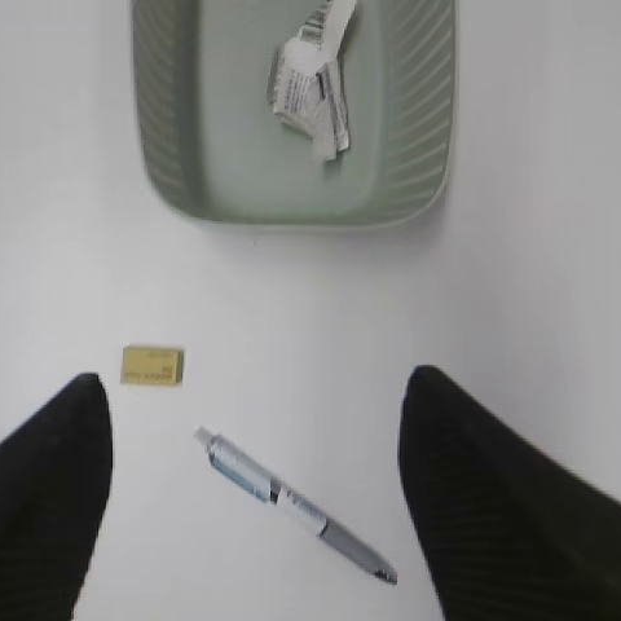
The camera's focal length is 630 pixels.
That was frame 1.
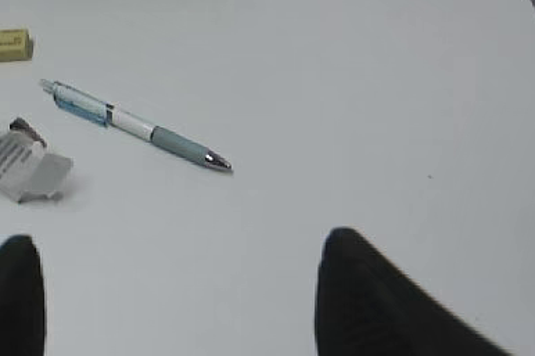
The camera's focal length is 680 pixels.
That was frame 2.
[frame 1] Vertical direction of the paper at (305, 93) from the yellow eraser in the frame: up
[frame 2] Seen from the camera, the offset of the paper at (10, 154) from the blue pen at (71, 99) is 2.5 centimeters to the left, 3.6 centimeters down and 5.8 centimeters back.
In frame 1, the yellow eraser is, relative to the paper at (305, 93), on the left.
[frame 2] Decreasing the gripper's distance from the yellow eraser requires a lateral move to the left.
